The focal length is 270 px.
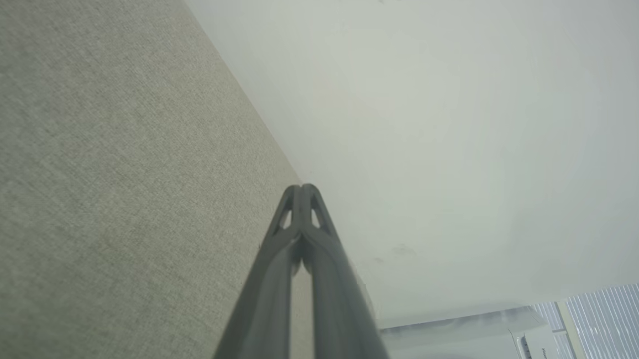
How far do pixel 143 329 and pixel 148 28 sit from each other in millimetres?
199

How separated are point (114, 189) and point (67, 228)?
0.095 feet

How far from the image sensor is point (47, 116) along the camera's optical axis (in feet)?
0.37

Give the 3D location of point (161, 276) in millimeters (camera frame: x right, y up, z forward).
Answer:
(-83, -51, 140)

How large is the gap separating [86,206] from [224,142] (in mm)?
124

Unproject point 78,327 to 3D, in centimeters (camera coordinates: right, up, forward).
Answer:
(-9.6, -5.9, 10.2)

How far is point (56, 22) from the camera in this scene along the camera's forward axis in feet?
0.42

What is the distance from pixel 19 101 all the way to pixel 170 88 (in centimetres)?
9.6

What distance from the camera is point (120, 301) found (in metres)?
0.12

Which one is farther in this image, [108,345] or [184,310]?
[184,310]

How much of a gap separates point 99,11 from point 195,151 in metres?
0.10

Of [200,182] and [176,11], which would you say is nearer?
[200,182]

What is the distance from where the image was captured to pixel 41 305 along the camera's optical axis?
3.70 inches

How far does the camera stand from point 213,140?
0.22 m

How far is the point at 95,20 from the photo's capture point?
0.15m

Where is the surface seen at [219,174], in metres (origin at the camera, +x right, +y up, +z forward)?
(-0.078, 0.004, 0.212)

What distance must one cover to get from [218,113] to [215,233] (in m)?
0.11

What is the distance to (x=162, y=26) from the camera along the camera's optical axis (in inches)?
8.13

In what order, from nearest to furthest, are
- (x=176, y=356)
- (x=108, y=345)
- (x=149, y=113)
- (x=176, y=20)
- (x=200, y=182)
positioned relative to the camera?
(x=108, y=345) → (x=176, y=356) → (x=149, y=113) → (x=200, y=182) → (x=176, y=20)

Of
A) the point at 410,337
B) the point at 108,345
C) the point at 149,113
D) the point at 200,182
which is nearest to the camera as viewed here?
the point at 108,345

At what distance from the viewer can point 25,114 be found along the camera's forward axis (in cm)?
10.5

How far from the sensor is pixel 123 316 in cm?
11.8
